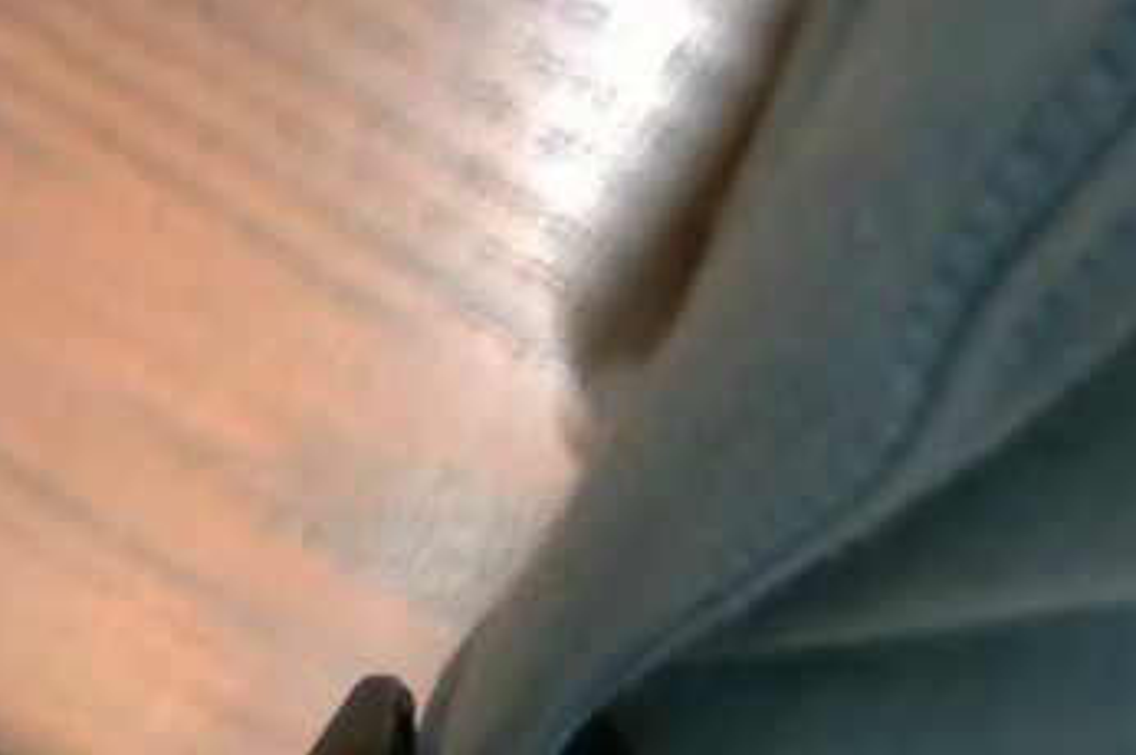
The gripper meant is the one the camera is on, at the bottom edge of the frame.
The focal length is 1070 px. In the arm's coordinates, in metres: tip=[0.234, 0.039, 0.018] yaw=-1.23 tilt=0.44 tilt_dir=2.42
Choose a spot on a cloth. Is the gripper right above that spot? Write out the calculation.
Cloth: pixel (1019, 576)
Going straight down, the gripper lands at: (574, 488)
Gap right in the image ~ 0.044 m
Gap up in the image ~ 0.009 m (measured in the arm's xy plane; from this camera angle, the point appears below the landing spot)
Image right, in the arm's axes = (cos(yaw), sin(yaw)) = (cos(-1.23), sin(-1.23)) = (0.334, -0.942)
Image up, in the arm's axes = (-sin(yaw), cos(yaw)) = (0.942, 0.334)
Move = gap right * image right + gap up * image up = 0.044 * (0.334, -0.942) + 0.009 * (0.942, 0.334) = (0.023, -0.038) m
New position = tip + move = (0.234, 0.039) + (0.023, -0.038) = (0.257, 0.001) m
Distance to move = sqrt(0.023**2 + (-0.038)**2) = 0.044 m
Lined up (within 0.02 m)? 0.044 >= 0.02, so no
